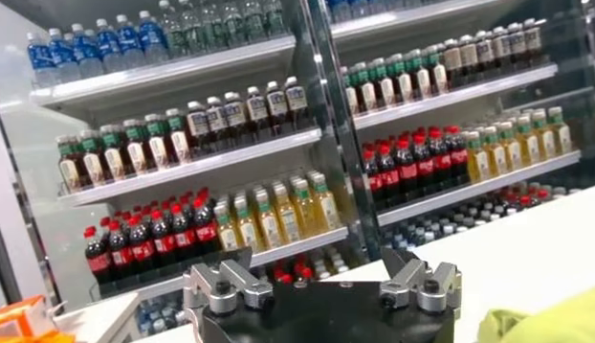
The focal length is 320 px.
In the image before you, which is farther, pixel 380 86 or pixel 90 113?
pixel 90 113

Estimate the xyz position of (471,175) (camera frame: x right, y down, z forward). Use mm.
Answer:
(669, 17, 1210)

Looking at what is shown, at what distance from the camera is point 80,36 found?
40.44 inches

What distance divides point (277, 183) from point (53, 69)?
0.831 metres

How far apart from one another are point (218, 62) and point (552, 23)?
4.172ft

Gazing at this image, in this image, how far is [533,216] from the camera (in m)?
0.620

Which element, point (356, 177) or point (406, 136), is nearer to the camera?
point (356, 177)

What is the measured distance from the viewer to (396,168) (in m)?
1.162

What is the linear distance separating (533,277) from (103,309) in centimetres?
86.8

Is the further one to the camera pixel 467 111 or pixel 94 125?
pixel 467 111

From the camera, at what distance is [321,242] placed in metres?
1.085

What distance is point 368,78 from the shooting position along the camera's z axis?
45.54 inches

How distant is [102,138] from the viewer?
1045 millimetres

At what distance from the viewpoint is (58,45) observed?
3.299ft

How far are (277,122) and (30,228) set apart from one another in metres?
0.798

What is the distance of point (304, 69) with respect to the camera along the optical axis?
1095 mm

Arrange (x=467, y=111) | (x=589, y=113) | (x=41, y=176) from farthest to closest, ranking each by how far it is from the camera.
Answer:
(x=467, y=111) → (x=589, y=113) → (x=41, y=176)

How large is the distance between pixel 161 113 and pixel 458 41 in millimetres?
1226

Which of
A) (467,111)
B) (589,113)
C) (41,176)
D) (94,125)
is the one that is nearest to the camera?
(41,176)

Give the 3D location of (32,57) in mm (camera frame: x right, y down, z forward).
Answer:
(-834, -355, 987)

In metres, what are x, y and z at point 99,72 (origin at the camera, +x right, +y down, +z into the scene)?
(-0.661, -0.330, 1.052)

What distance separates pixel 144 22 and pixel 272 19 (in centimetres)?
42.7

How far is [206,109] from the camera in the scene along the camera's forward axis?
1.080m
